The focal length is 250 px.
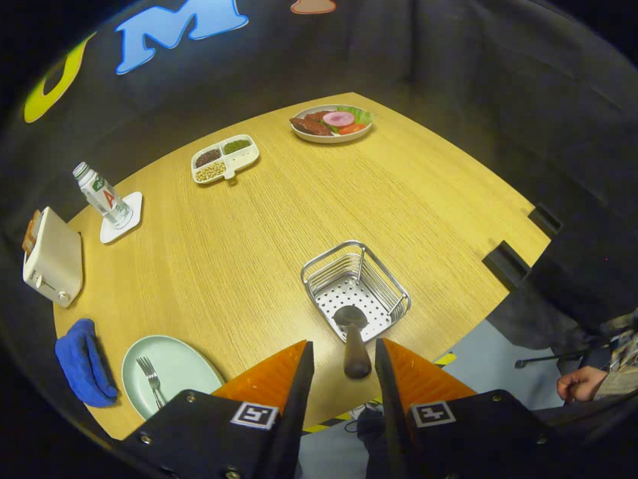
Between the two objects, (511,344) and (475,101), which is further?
(511,344)

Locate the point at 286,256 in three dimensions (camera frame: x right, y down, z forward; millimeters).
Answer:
(-46, 26, 343)

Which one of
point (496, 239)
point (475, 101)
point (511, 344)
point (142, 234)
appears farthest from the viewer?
point (511, 344)

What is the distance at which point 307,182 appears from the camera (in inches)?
17.45

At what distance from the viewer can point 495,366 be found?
72.7 cm

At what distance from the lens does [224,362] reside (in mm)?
253

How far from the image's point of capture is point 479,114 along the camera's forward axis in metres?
0.512

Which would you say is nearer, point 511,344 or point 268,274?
point 268,274

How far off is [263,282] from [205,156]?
0.412 metres

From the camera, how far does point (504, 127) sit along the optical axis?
1.519ft

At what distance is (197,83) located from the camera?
47.8cm

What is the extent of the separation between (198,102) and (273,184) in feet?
1.373

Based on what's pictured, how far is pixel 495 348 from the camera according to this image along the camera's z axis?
0.780 m

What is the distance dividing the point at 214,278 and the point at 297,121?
47.6 cm

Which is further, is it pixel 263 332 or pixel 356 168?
pixel 356 168

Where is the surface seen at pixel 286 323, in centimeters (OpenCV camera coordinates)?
(-4.1, 11.3, 28.1)

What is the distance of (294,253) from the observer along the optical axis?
0.344 meters

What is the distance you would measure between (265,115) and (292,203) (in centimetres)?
47.3

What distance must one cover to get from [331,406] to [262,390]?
0.186 metres

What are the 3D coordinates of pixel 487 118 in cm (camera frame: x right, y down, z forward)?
(45.4, -40.1, 49.7)

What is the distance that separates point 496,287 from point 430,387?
10.54 inches

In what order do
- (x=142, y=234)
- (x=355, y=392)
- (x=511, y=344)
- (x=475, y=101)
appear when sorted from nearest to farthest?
(x=355, y=392), (x=142, y=234), (x=475, y=101), (x=511, y=344)

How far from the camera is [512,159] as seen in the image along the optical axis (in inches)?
19.55
